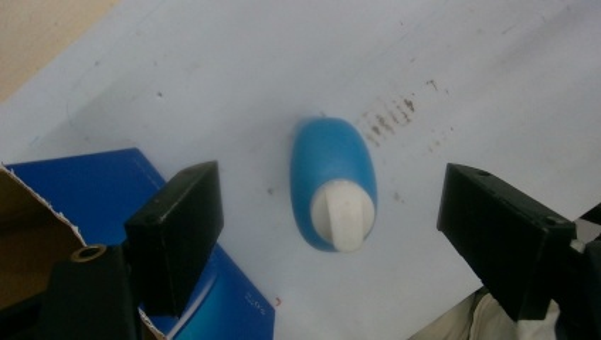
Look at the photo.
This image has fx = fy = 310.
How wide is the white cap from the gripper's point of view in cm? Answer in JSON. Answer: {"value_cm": 3.3}
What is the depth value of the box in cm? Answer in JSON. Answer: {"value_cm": 20.2}
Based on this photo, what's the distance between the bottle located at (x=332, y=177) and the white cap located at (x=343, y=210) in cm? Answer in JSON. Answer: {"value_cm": 2.4}
